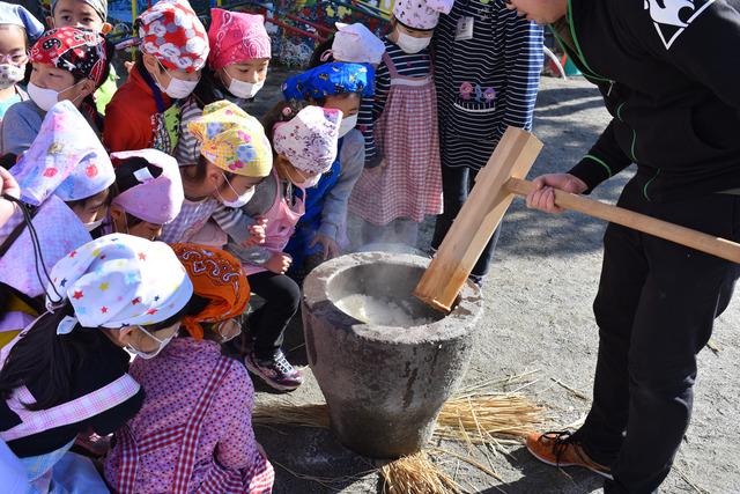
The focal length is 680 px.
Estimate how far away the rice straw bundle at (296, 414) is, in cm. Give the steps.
Edges: (252, 413), (329, 416)
Actual span ≈ 33.3 cm
Span in the image = √((329 − 252)² + (416 − 413)²) = 77 px
Depth = focal length × actual span ÷ span in the image = 680 × 33.3 ÷ 77 = 294.1 cm
